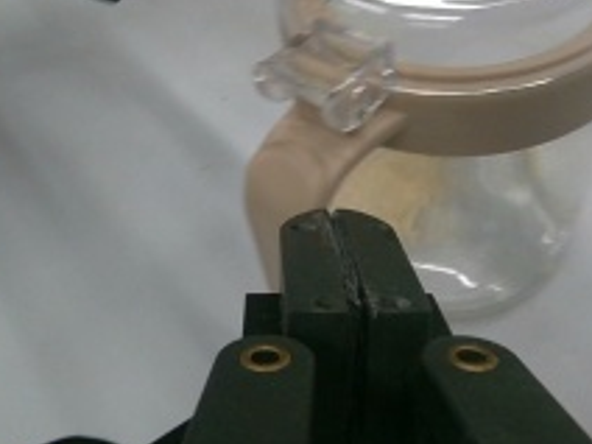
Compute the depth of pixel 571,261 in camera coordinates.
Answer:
approx. 7.2 in
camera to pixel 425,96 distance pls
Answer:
approx. 4.3 in
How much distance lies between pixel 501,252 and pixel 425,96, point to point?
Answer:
approx. 3.7 in
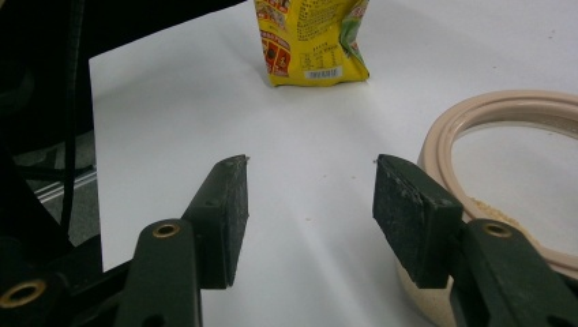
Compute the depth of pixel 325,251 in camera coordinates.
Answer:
approx. 7.3 in
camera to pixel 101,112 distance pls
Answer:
approx. 13.0 in
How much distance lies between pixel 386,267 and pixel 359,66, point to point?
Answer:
approx. 7.1 in
